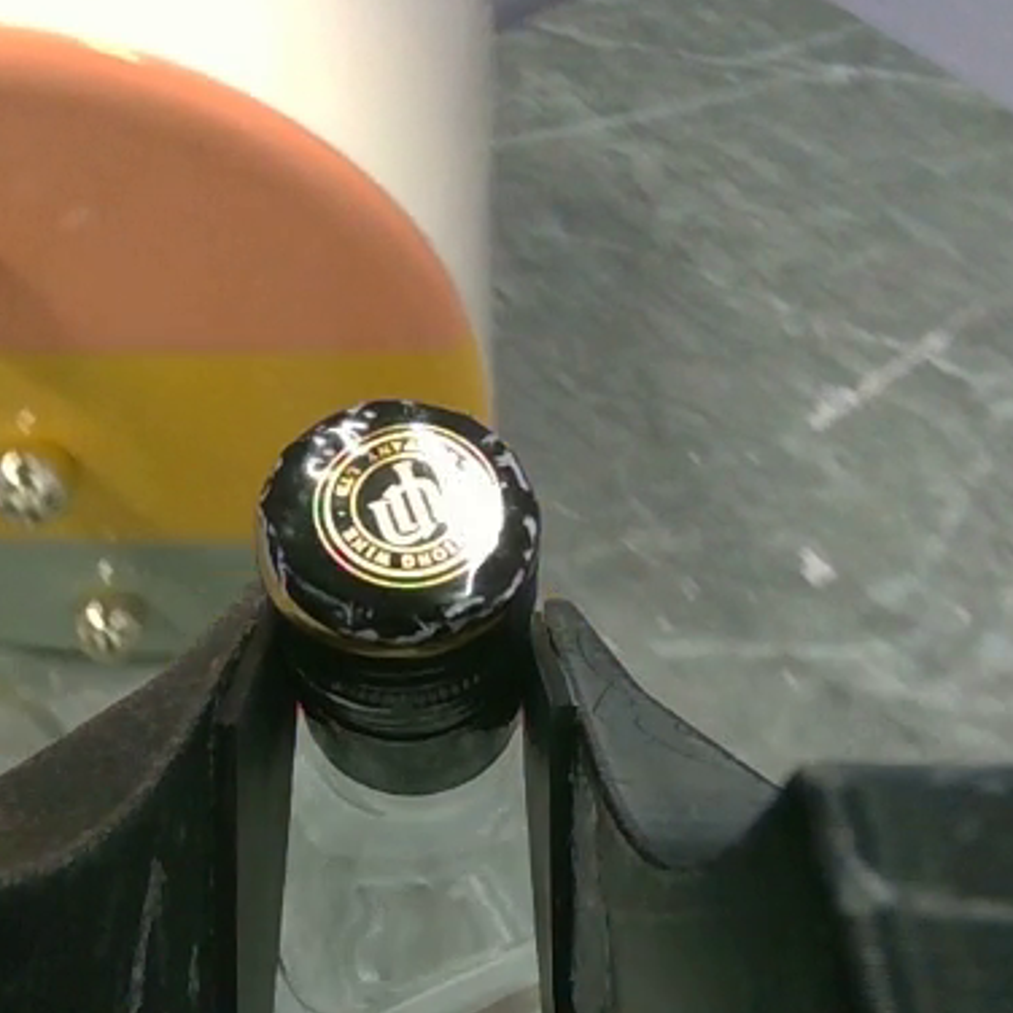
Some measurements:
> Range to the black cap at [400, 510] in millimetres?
113 millimetres
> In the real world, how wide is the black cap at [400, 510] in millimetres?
27 millimetres
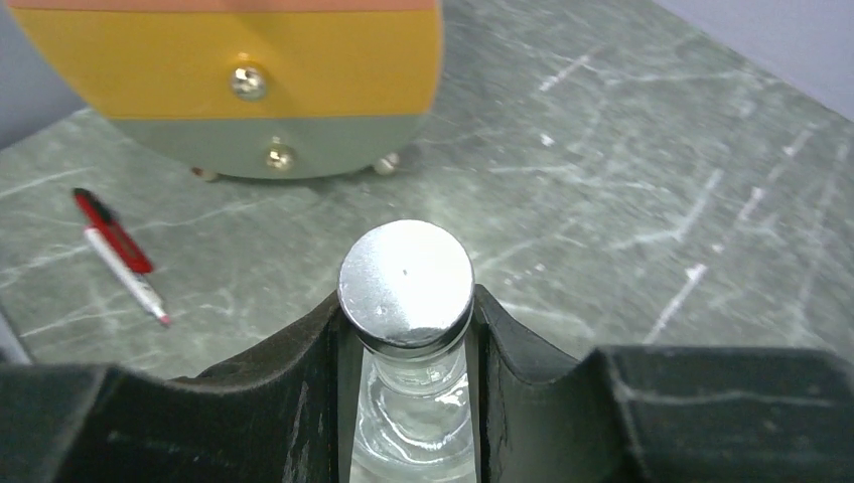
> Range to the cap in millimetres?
108 millimetres
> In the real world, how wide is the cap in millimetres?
33 millimetres
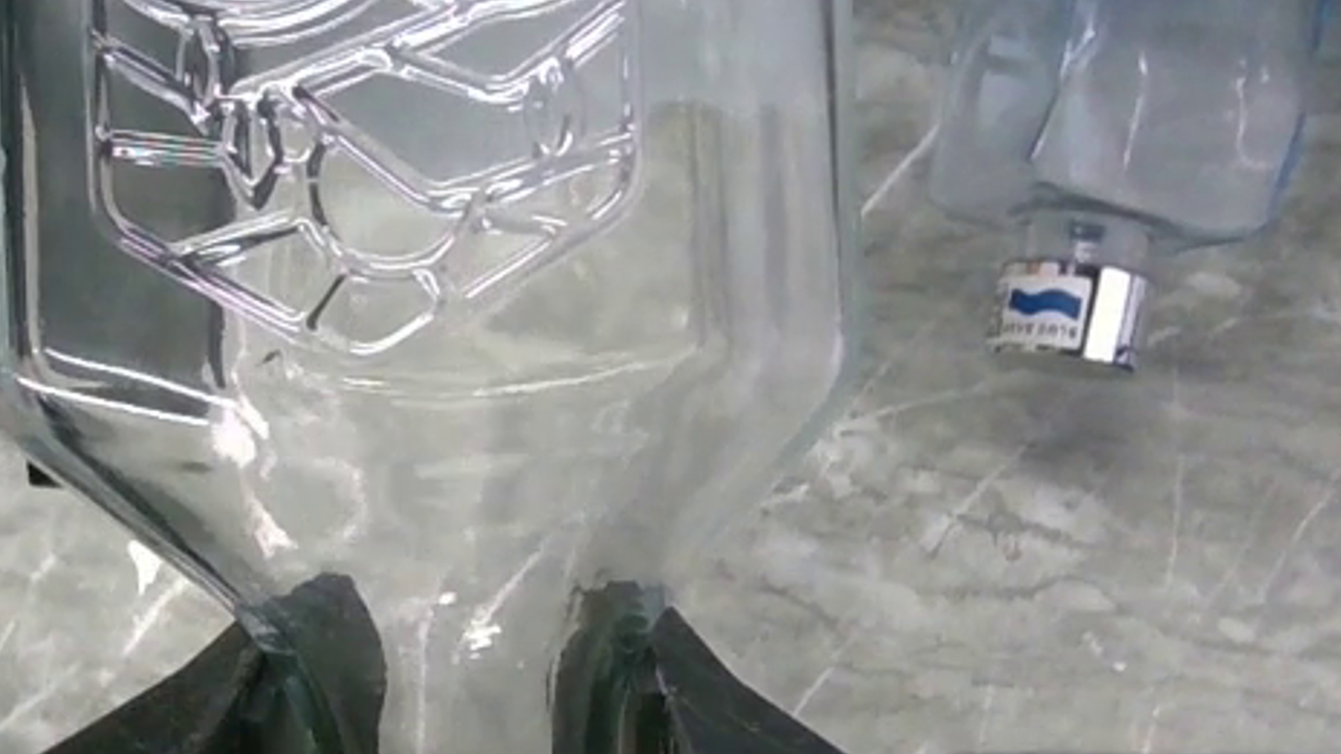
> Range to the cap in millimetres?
276 millimetres
